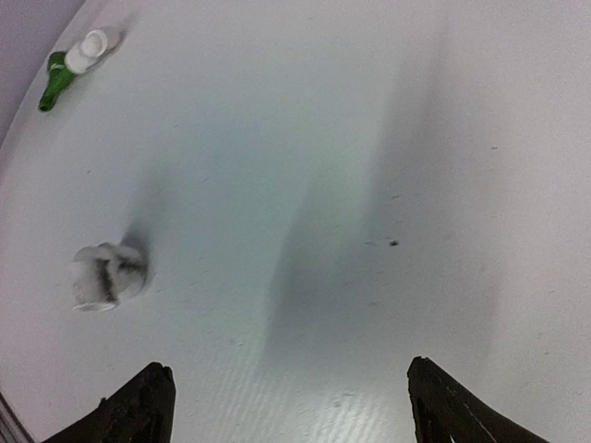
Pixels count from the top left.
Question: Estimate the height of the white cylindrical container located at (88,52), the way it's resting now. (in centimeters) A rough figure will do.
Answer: 4 cm.

